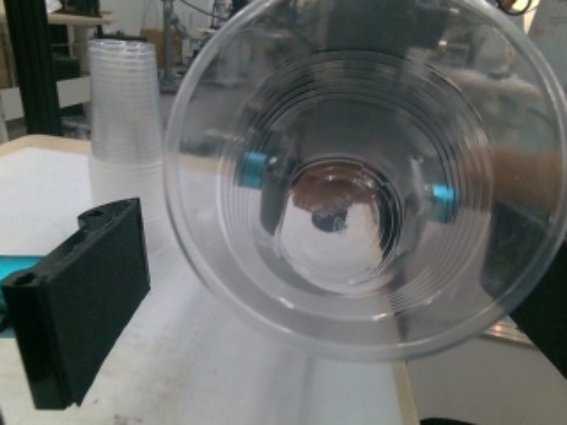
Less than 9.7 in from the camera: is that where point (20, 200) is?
no
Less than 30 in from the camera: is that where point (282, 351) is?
yes
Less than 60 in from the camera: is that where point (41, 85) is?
yes
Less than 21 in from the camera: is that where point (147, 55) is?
yes
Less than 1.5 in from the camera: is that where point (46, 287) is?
no
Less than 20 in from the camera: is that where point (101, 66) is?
yes
